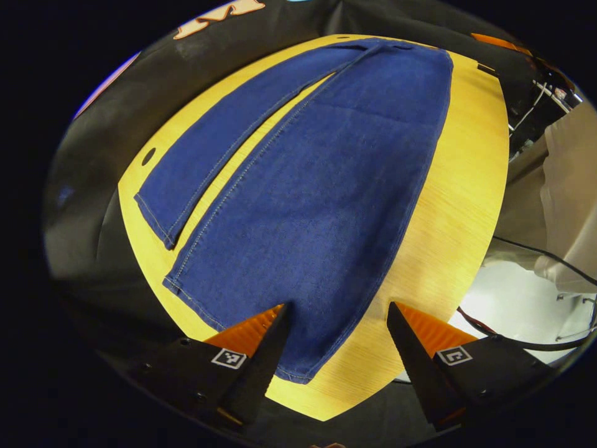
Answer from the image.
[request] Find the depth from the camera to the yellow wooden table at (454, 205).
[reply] In this image, the depth of the yellow wooden table at (454, 205) is roughly 0.143 metres.
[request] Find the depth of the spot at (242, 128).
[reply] In this image, the depth of the spot at (242, 128) is roughly 0.251 metres.
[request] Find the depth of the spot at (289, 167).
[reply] In this image, the depth of the spot at (289, 167) is roughly 0.203 metres.
